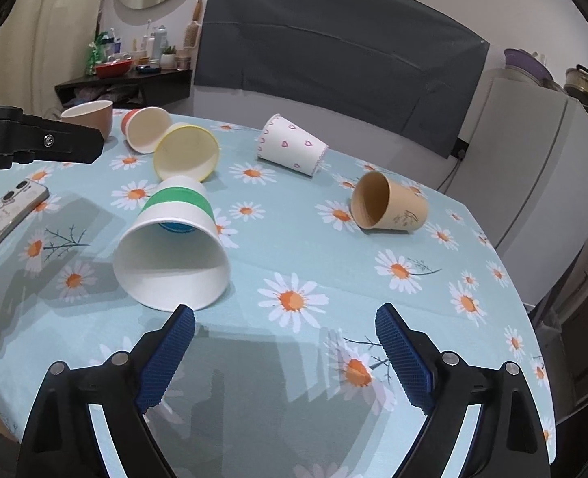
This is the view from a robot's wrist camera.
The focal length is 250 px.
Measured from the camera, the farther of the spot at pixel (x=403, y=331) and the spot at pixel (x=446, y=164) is the spot at pixel (x=446, y=164).
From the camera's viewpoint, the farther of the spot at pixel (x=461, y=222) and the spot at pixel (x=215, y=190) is the spot at pixel (x=461, y=222).
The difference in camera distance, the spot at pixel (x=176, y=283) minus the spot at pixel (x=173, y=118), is -29.3 centimetres.
